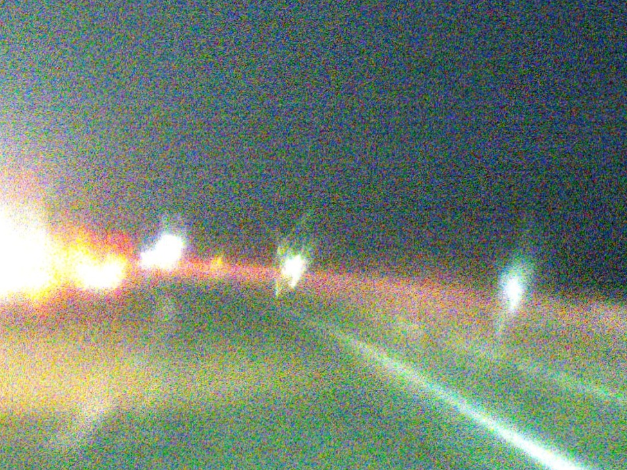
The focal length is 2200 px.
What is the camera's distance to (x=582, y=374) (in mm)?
23430

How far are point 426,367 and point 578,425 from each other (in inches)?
383

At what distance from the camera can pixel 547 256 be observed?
26.1 m

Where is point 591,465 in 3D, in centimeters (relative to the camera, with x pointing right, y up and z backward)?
(201, -165, -1589)

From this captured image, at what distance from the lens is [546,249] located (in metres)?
26.1

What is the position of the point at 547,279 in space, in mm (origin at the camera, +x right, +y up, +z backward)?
(2762, -518, -26074)

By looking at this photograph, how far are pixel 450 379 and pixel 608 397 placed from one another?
6.48 m

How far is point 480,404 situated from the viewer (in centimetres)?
2242

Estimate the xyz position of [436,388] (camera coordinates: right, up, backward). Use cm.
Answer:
(149, -183, -2648)

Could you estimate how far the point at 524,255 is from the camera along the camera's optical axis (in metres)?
26.2

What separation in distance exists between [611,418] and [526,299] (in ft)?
25.6

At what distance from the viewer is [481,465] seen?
53.2 feet

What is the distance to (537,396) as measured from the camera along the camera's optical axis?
21.9m

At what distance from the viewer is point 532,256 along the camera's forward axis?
85.7ft

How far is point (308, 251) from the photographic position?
247 ft

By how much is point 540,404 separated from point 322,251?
53.2 metres
